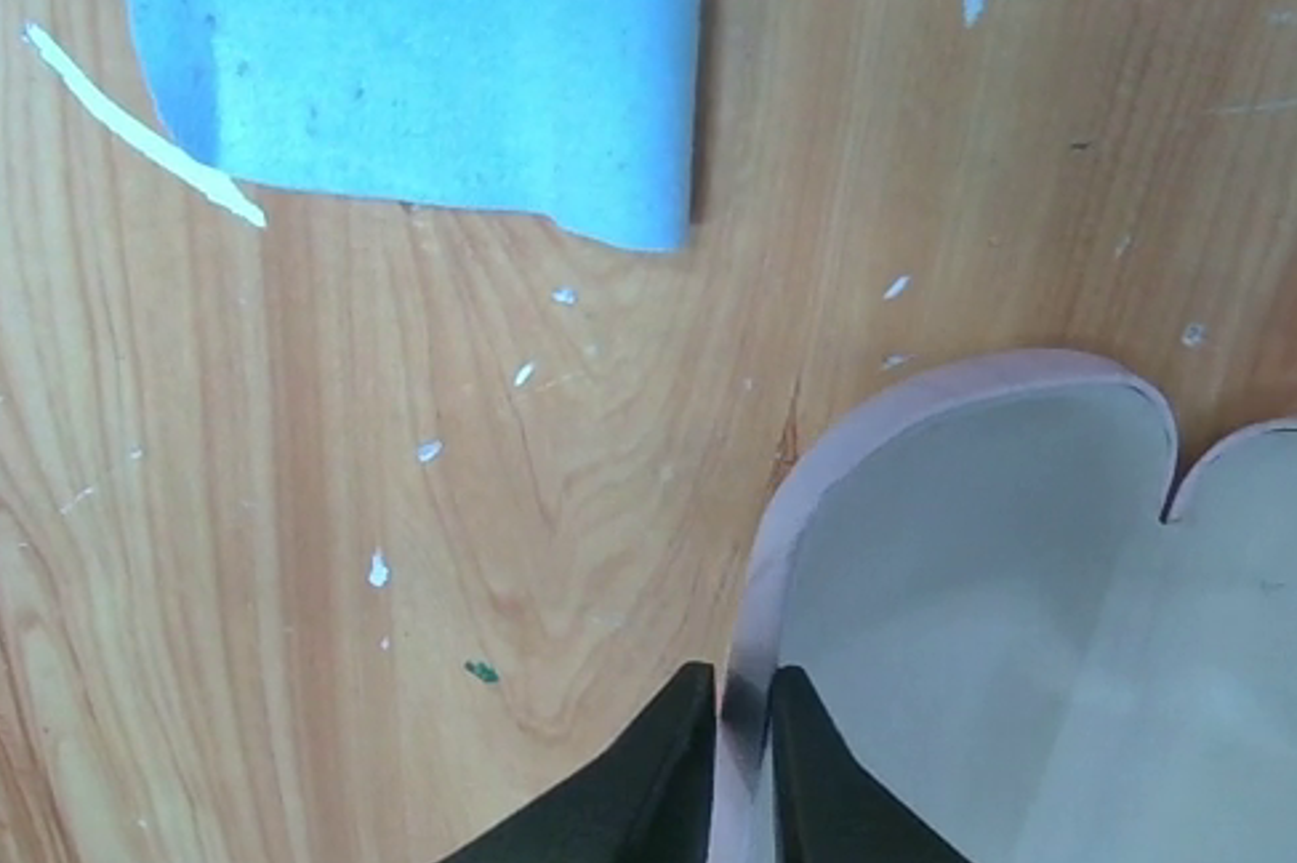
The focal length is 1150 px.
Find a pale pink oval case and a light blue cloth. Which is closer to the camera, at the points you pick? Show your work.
Pale pink oval case: at (1293, 677), depth ≈ 17.9 cm
Light blue cloth: at (424, 54), depth ≈ 13.9 cm
Comparison: 13.9 < 17.9
Closer to the camera: light blue cloth
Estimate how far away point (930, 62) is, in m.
0.136
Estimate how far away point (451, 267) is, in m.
0.156
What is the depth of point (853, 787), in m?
0.101
